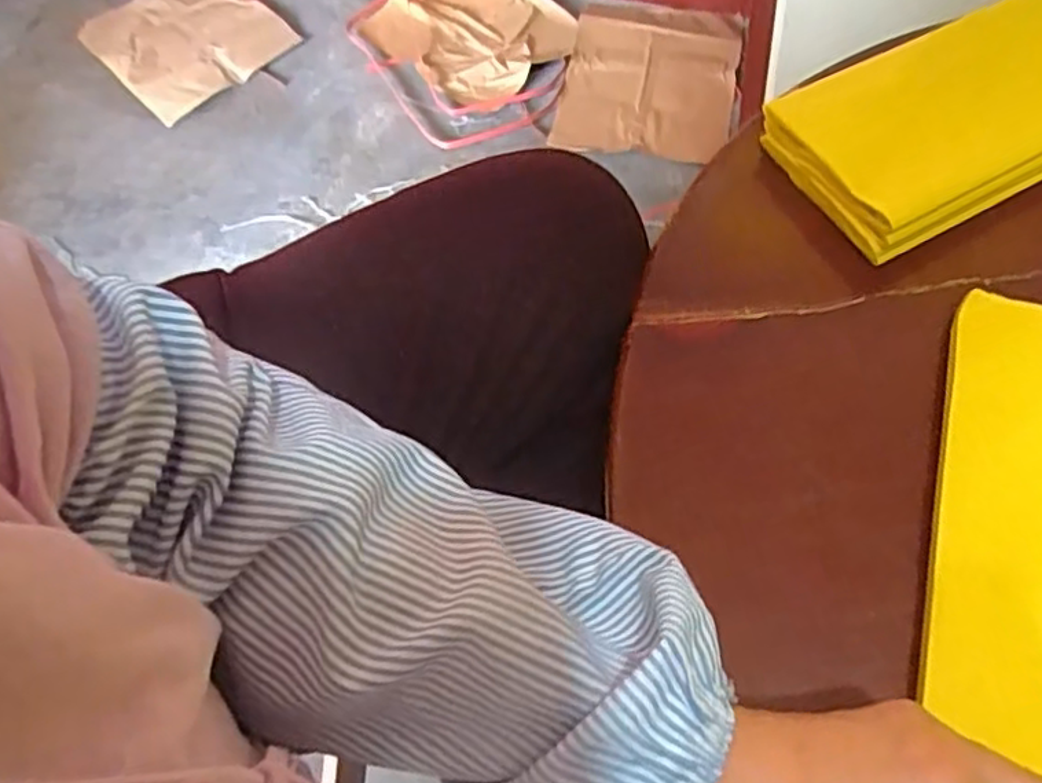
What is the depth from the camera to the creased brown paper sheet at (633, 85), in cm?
129.2
